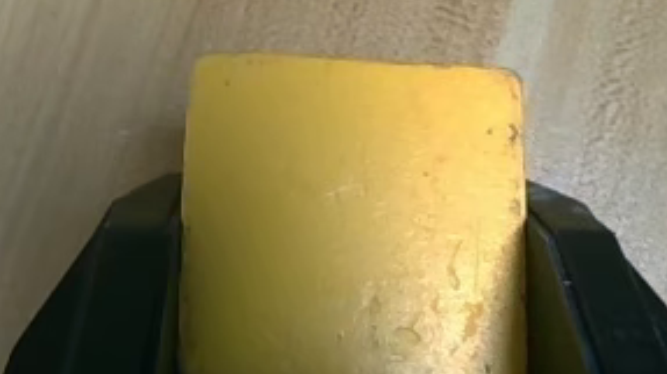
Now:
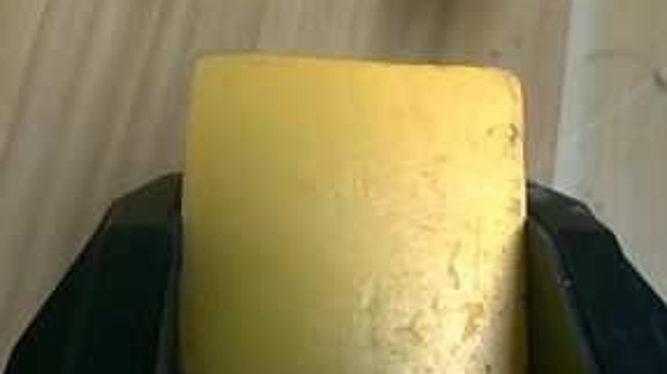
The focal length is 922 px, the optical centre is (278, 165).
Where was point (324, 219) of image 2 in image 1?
moved
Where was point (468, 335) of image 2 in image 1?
moved
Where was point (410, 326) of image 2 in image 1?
moved
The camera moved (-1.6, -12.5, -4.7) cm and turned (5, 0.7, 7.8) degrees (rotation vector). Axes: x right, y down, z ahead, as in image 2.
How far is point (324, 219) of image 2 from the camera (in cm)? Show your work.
Match in image 1: it moved, so can't triangulate
Depth by eye ≈ 9.8 cm
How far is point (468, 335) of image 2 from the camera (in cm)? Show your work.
Match in image 1: it moved, so can't triangulate
Depth by eye ≈ 9.8 cm
